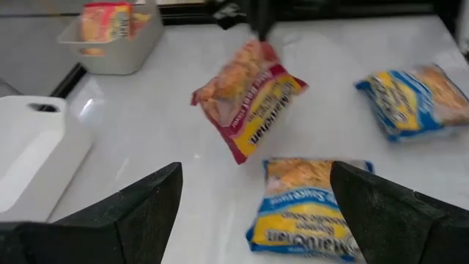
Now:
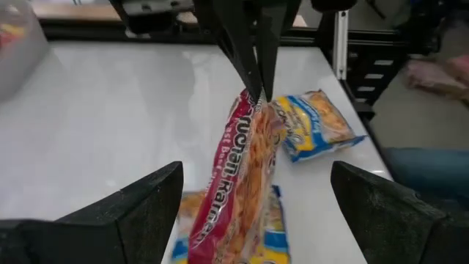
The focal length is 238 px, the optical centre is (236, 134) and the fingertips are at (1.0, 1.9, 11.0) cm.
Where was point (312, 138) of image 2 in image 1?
[418, 117]
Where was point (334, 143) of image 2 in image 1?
[448, 124]
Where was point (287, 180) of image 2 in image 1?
[382, 159]
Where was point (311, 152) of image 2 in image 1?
[415, 132]
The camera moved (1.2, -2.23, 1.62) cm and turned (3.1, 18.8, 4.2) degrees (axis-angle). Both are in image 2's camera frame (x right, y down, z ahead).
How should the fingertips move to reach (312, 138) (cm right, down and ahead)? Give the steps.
In image 1: (418, 117)
Lens distortion: small
Without the rotation = (418, 117) rotated by (-3.1, -18.8, -4.2) degrees = (315, 123)
Disparity in y = 123 − 138 = -15 px
Pixels from centre = 123 − 134 = -11 px
Depth = (focal length × move down − pixels from centre × move ahead) ÷ disparity = (238 × (-2.23) − (-11) × 1.62) ÷ (-15) = (-530.74 − (-17.82)) ÷ (-15) = -512.92 ÷ (-15) = 34.2 cm
Right of the camera = (x − centre x) × depth ÷ focal length = (312 − 236) × 34.2 ÷ 238 = 10.9 cm
Down from the camera = (y − centre y) × depth ÷ focal length = (138 − 134) × 34.2 ÷ 238 = 0.6 cm
Offset = (right, down, depth) − fingertips = (10.9, 0.6, 34.2) − (1.0, 1.9, 11.0) = (9.9, -1.3, 23.2) cm
Would closing now pinch that exact spot? no
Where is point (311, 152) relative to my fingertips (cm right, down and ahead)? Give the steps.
In image 1: (415, 132)
Lens distortion: small
Without the rotation = (415, 132) rotated by (-3.1, -18.8, -4.2) degrees = (314, 136)
Disparity in y = 136 − 152 = -16 px
Pixels from centre = 136 − 134 = 2 px
Depth = (focal length × move down − pixels from centre × move ahead) ÷ disparity = (238 × (-2.23) − 2 × 1.62) ÷ (-16) = (-530.74 − 3.24) ÷ (-16) = -533.98 ÷ (-16) = 33.4 cm
Right of the camera = (x − centre x) × depth ÷ focal length = (311 − 236) × 33.4 ÷ 238 = 10.5 cm
Down from the camera = (y − centre y) × depth ÷ focal length = (152 − 134) × 33.4 ÷ 238 = 2.5 cm
Offset = (right, down, depth) − fingertips = (10.5, 2.5, 33.4) − (1.0, 1.9, 11.0) = (9.5, 0.6, 22.4) cm
Would closing now pinch that exact spot? no
